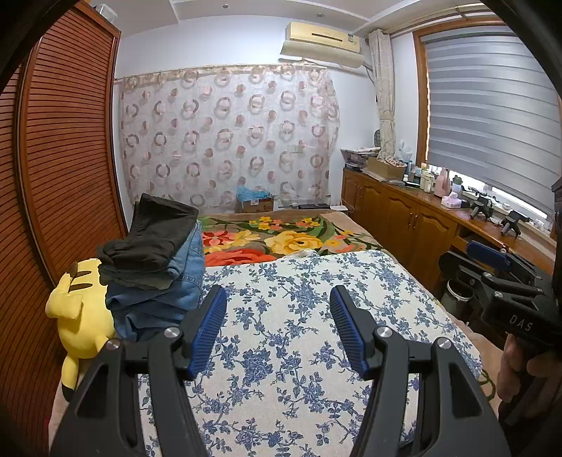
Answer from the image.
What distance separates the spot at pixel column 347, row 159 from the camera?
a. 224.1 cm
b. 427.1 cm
a
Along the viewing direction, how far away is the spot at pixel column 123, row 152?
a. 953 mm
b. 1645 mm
b
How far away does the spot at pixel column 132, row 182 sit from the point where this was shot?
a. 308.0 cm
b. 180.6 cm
b
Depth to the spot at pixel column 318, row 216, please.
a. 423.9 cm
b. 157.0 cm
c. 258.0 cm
b
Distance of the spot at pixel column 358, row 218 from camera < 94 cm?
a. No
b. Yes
a
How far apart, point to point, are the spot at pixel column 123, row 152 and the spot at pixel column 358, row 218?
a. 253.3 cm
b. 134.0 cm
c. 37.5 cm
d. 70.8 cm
a
